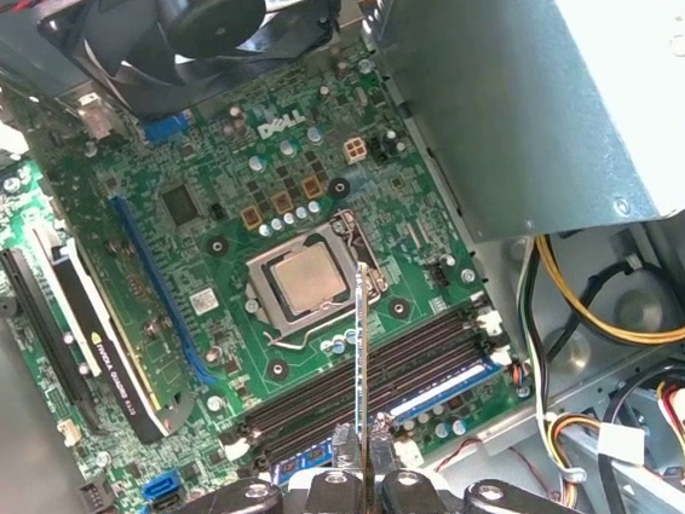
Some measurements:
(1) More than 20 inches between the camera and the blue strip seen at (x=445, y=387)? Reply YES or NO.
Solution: NO
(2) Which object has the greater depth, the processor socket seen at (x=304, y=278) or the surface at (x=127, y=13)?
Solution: the processor socket seen at (x=304, y=278)
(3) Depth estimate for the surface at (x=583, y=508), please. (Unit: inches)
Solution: 9.7 inches
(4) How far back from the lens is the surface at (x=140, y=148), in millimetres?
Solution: 261 millimetres
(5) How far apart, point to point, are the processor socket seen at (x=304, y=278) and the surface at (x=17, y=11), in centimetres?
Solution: 16.6 centimetres
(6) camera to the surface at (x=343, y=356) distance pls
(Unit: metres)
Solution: 0.265 metres
